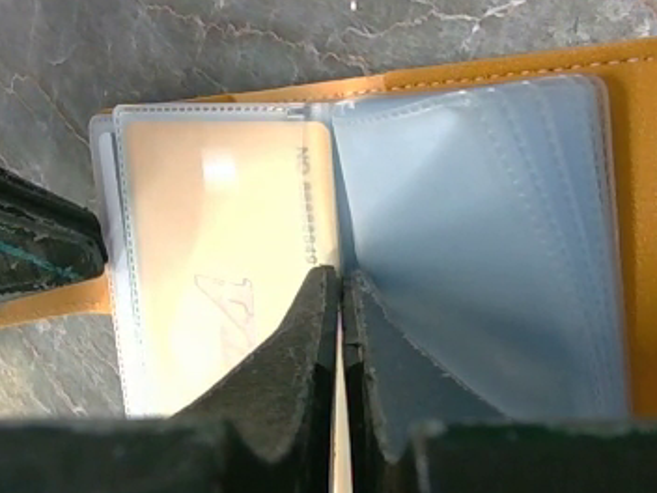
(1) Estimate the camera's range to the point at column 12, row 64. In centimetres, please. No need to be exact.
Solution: 24 centimetres
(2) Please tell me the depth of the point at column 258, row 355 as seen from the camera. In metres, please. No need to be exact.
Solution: 0.10 metres
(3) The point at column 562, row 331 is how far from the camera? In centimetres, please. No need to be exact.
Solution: 12 centimetres
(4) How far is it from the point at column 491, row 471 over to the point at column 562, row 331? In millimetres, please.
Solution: 89 millimetres
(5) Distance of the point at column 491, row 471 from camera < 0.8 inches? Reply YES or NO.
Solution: NO
